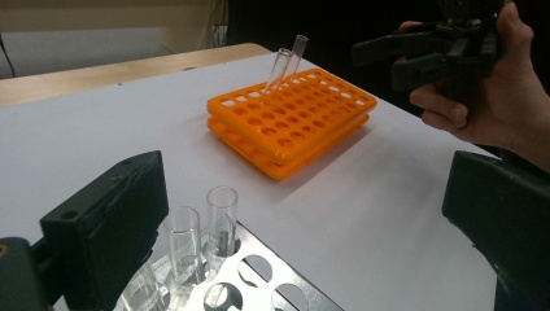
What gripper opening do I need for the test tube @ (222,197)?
0.013 m
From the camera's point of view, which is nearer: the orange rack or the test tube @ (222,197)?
the test tube
